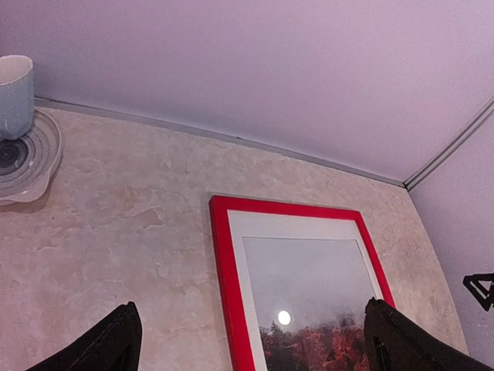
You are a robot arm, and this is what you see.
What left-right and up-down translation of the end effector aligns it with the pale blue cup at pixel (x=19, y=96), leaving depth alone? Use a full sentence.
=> To face the pale blue cup at pixel (x=19, y=96) head-on, the hand should translate 30.5 centimetres to the left and 8.0 centimetres up.
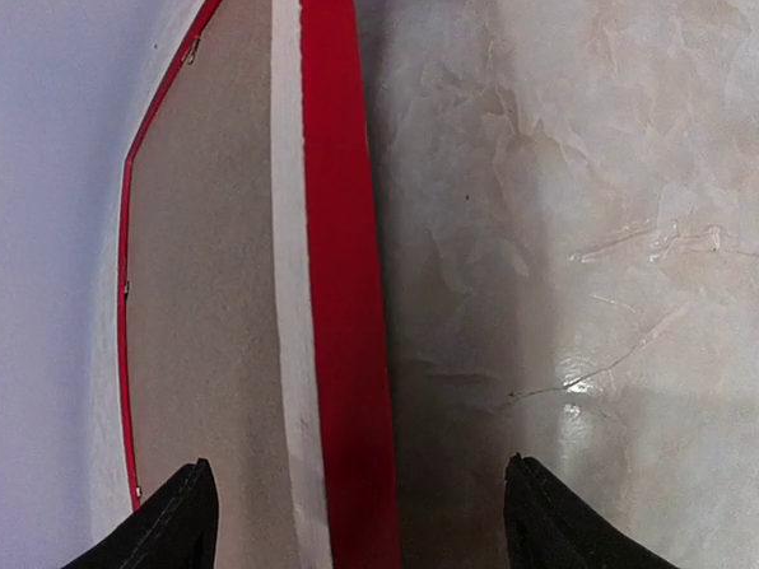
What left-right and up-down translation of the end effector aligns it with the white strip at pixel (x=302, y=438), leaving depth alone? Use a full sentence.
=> To face the white strip at pixel (x=302, y=438) head-on, the hand should translate 1.3 centimetres to the left and 0.9 centimetres up.
